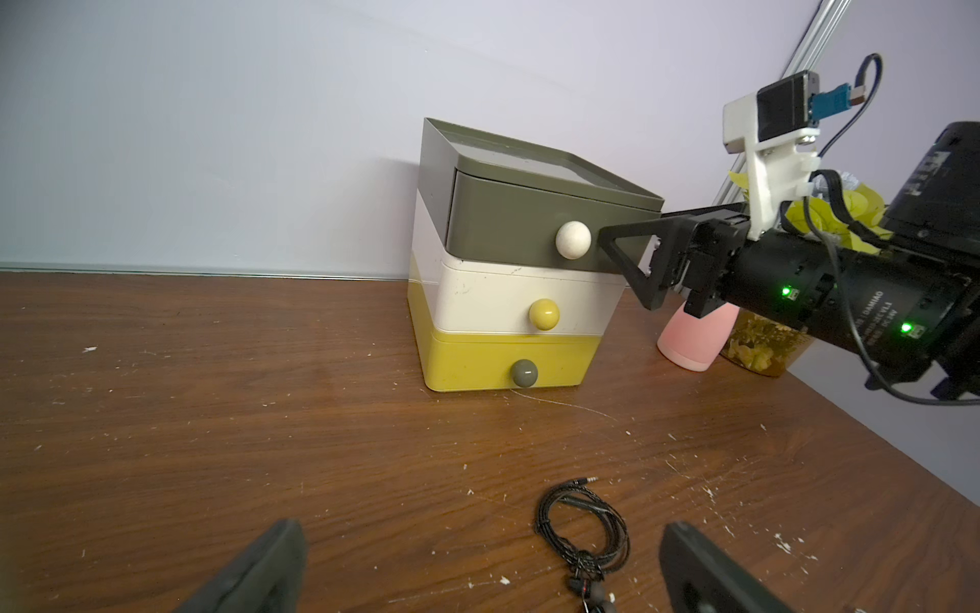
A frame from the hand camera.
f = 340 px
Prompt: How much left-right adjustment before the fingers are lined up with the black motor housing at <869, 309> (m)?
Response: 0.221 right

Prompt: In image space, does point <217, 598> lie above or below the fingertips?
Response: Below.

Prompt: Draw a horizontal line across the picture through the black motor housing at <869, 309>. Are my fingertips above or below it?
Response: Below.

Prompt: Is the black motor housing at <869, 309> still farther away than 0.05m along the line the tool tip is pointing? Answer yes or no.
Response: Yes.

